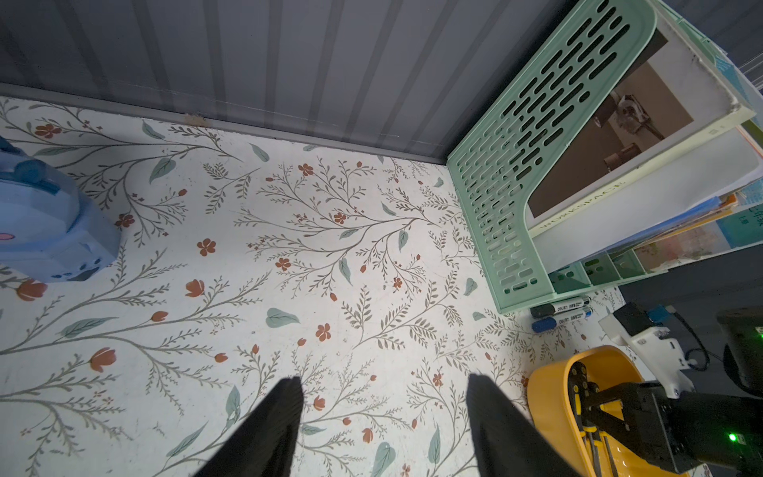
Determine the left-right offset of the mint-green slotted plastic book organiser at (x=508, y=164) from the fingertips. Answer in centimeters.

right 17.1 centimeters

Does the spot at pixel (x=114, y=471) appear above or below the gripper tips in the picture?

below

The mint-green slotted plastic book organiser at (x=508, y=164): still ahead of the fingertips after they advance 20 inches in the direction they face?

no

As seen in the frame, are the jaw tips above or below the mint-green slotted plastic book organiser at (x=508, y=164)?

below

